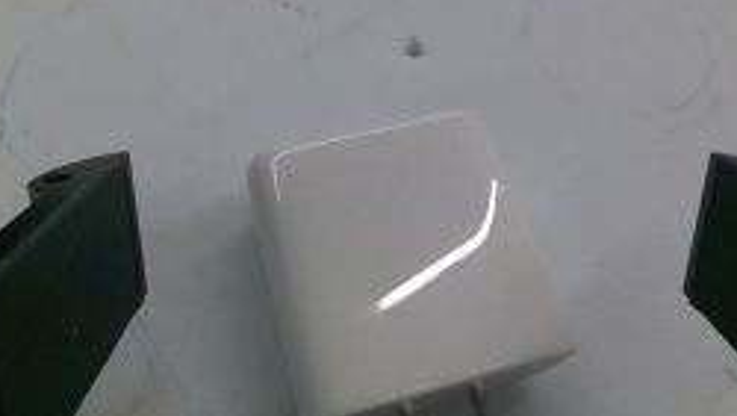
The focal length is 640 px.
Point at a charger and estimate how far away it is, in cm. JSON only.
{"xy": [420, 314], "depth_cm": 10.8}
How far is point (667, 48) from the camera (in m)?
0.17
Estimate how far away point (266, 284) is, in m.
0.13
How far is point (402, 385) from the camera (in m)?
0.10
